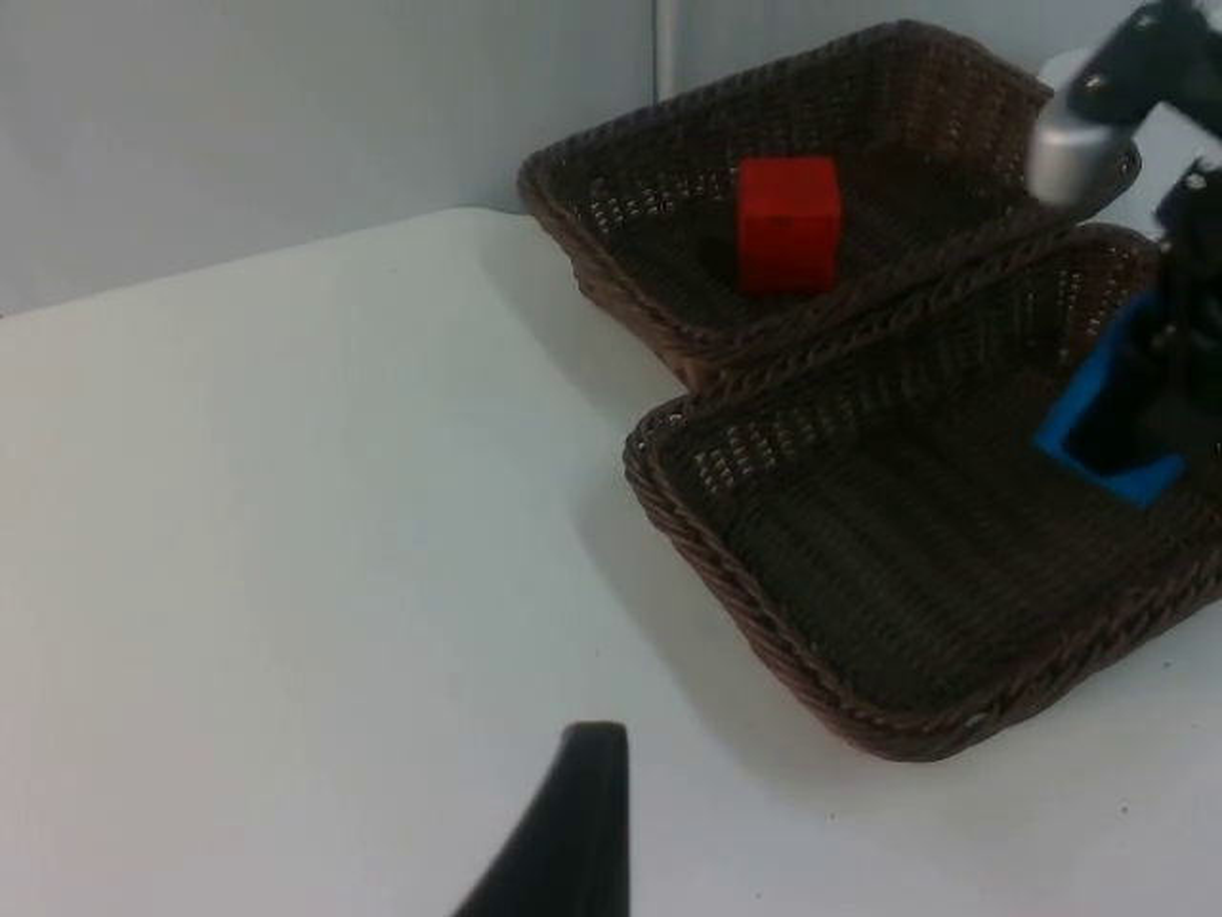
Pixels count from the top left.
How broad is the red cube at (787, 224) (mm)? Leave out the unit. 51
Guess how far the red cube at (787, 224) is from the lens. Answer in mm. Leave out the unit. 589
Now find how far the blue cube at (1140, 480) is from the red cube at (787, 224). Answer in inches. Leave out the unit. 9
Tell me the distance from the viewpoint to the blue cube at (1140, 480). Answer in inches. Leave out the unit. 18
